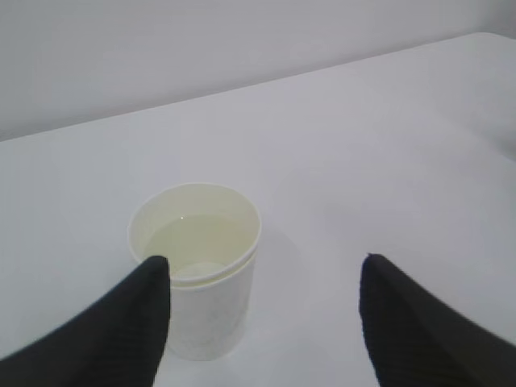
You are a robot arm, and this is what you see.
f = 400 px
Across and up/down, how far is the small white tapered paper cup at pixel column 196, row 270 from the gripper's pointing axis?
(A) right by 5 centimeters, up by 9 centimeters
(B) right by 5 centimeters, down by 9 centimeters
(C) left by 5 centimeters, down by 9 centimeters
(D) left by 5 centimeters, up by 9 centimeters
C

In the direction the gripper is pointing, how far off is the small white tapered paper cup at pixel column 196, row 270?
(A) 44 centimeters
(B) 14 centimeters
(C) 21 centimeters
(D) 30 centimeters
B

